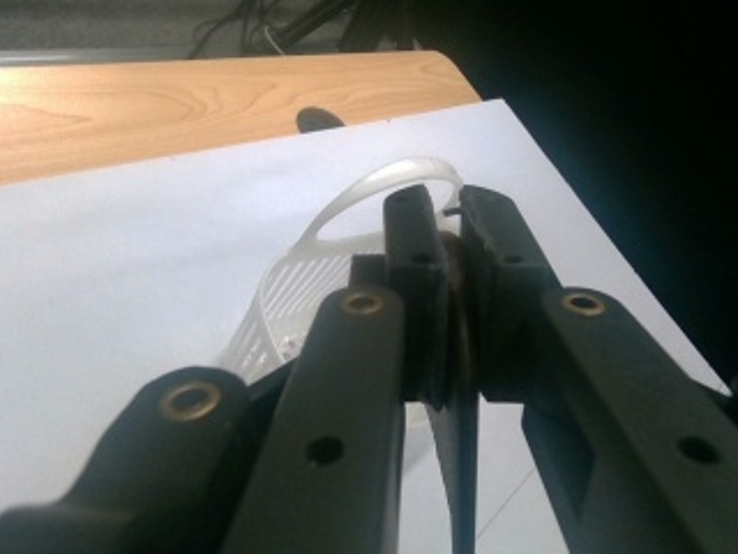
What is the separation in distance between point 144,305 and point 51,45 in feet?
3.842

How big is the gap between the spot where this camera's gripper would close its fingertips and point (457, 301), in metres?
0.015

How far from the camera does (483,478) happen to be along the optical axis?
312mm

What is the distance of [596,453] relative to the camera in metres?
0.060

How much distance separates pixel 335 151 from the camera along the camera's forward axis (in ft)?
1.300

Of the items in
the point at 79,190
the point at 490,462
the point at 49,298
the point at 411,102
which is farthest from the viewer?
the point at 411,102

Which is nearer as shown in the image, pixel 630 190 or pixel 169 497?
pixel 169 497

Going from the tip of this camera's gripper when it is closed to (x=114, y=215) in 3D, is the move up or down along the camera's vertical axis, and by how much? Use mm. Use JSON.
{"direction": "up", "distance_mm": 29}

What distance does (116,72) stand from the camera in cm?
36.1

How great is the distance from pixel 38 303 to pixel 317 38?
140.3 centimetres

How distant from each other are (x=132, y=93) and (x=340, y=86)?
7.19 inches

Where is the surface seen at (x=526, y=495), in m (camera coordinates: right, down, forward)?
(0.104, 0.144, 0.321)

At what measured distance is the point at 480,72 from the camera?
118.4cm

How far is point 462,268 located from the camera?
10.1 centimetres

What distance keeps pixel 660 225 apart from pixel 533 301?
1072 millimetres

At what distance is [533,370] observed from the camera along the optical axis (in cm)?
8.2

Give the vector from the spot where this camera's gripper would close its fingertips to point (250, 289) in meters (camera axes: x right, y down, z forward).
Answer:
(-0.084, 0.012, 0.199)

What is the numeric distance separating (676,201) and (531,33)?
1.573 ft

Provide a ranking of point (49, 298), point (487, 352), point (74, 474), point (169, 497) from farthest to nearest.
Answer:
point (49, 298) > point (74, 474) > point (487, 352) > point (169, 497)

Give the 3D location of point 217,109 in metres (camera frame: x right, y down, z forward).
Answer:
(-0.113, -0.126, 0.386)

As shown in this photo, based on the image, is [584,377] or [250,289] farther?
[250,289]

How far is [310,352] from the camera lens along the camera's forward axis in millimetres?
72

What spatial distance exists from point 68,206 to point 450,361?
26.2cm

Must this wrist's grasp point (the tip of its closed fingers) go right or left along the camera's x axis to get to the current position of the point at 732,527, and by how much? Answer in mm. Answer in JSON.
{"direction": "right", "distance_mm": 19}

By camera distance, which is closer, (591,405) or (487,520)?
(591,405)

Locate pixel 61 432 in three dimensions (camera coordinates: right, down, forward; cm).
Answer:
(-13.4, 6.8, 23.0)

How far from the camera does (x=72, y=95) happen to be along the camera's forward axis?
0.337m
